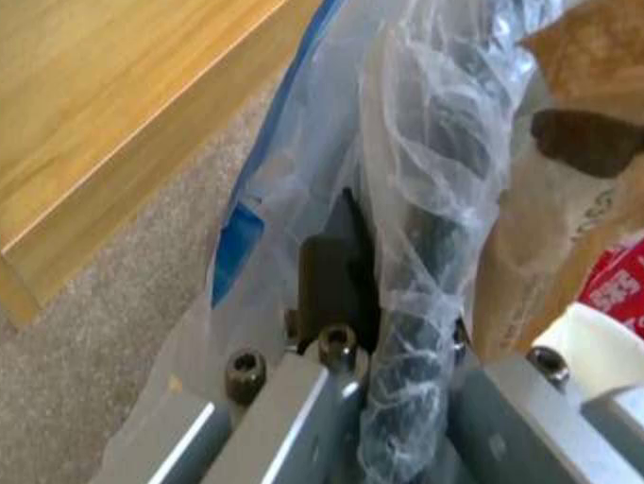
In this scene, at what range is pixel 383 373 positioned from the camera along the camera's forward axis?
0.11 meters

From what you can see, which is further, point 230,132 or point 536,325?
point 230,132

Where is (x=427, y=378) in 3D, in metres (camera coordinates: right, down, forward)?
(0.024, 0.023, 0.107)

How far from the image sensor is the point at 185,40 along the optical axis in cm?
34.8

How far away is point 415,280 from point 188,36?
0.30 metres

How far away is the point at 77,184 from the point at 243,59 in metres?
0.15

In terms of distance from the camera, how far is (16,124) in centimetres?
29.4

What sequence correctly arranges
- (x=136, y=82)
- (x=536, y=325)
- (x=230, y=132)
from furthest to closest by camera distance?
(x=230, y=132)
(x=136, y=82)
(x=536, y=325)

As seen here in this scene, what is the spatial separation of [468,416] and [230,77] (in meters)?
0.32

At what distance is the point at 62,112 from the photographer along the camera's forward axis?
0.30m

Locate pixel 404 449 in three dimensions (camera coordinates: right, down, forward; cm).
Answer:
(1.8, 3.5, 10.4)

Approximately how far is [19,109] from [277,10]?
0.673 feet

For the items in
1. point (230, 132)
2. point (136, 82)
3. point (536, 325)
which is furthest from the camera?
point (230, 132)

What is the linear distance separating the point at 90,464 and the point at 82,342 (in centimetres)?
6.6

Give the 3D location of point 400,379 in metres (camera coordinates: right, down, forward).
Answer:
(0.018, 0.024, 0.107)

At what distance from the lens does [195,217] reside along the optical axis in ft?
1.29

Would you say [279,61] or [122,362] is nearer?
[122,362]

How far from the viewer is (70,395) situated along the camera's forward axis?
330 mm

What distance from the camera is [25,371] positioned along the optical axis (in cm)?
32.6

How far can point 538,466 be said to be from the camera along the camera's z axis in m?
0.09

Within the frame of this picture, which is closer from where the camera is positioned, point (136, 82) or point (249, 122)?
point (136, 82)

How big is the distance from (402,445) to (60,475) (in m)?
0.30

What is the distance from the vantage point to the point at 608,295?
22.1 centimetres
